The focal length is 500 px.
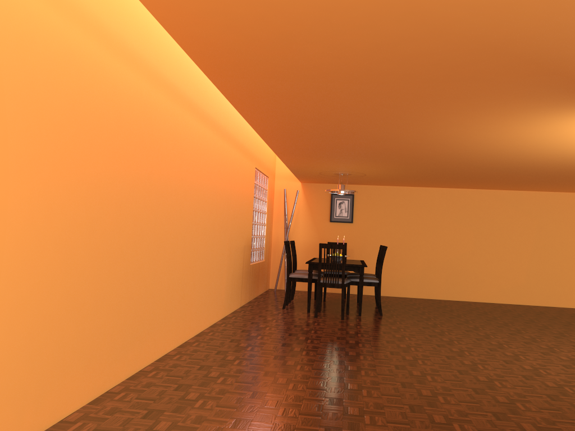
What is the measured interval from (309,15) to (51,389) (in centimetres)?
188

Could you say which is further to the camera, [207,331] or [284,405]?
[207,331]

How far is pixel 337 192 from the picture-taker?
6.58 m

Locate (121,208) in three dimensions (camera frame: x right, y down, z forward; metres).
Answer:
(-0.90, -0.04, 2.70)

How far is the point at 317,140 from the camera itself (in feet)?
14.3

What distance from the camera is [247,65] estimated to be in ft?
8.23

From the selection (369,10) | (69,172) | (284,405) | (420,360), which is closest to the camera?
(369,10)

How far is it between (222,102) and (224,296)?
1929 mm

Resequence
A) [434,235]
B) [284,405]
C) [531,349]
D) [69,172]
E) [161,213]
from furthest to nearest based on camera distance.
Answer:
[434,235]
[531,349]
[161,213]
[284,405]
[69,172]

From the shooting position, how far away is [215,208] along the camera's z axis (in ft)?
15.0

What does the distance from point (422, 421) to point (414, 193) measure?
5631mm

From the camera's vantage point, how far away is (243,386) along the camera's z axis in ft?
9.24

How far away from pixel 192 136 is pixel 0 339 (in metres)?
2.31

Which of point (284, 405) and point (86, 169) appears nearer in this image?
point (86, 169)

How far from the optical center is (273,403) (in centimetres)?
257

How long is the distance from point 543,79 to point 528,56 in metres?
0.37

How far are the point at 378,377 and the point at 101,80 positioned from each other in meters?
2.35

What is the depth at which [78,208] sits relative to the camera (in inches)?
89.7

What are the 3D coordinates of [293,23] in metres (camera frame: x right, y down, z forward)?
(0.02, -0.77, 1.98)

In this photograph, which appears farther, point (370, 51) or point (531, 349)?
point (531, 349)

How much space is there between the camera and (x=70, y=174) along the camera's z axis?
220 centimetres

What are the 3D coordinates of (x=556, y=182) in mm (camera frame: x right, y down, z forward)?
(3424, -426, 6346)

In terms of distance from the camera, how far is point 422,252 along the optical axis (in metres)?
7.67
